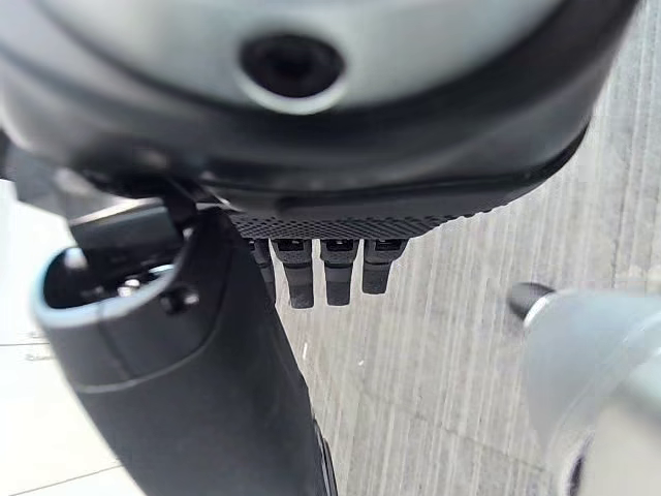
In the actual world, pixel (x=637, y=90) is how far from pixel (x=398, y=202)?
Approximately 25.1 inches.
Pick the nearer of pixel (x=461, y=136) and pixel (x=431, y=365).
Looks like pixel (x=461, y=136).
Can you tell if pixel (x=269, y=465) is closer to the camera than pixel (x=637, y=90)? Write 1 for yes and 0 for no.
1
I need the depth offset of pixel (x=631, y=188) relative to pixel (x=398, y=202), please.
The gap is 15.3 inches.
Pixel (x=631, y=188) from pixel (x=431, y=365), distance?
Around 17.3 inches.
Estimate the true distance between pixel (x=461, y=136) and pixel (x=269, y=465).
It comes to 3.0 inches.
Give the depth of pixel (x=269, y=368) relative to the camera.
Somewhere near 2.6 inches.
